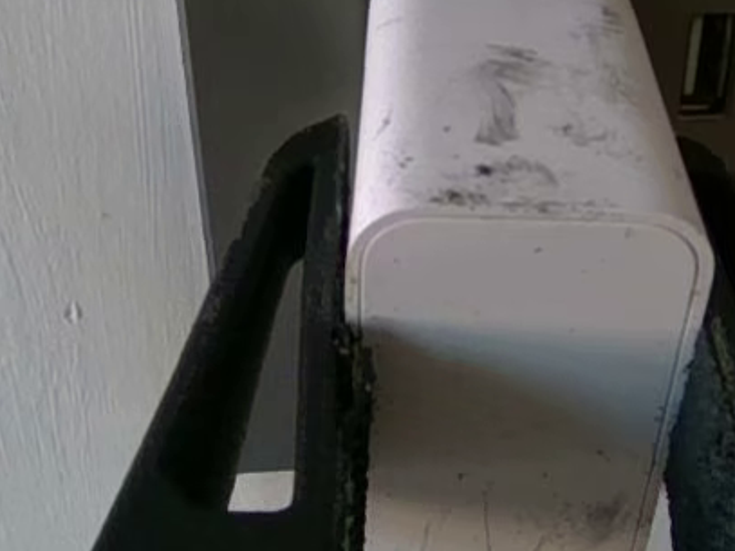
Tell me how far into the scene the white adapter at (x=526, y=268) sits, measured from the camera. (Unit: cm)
9.5 cm.
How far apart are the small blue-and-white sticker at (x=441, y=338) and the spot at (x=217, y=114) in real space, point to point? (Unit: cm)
No small blue-and-white sticker in view.
